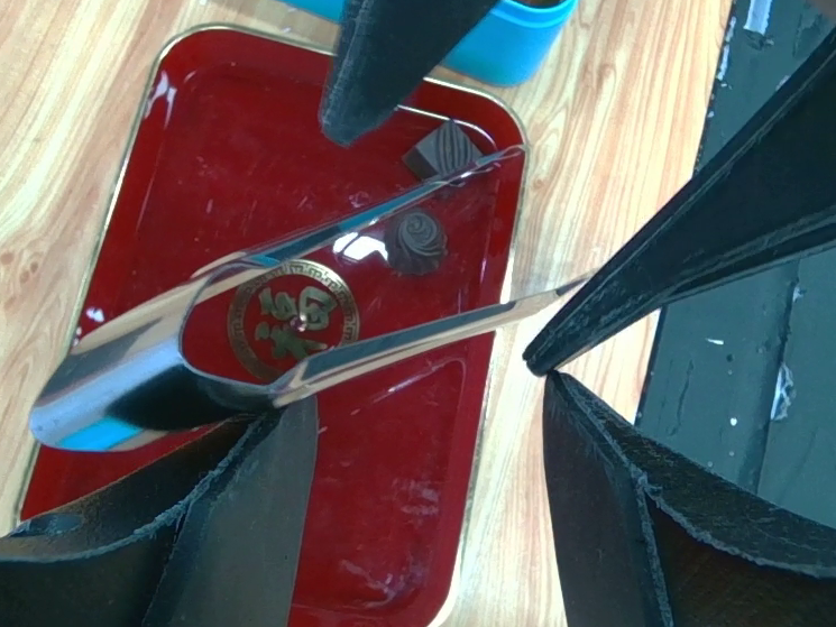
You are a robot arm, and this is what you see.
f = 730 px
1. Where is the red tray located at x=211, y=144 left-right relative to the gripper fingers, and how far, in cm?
left by 9.9
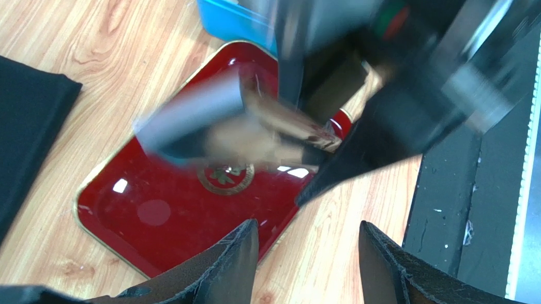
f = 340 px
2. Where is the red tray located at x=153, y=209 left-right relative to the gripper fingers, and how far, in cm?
left by 14.7
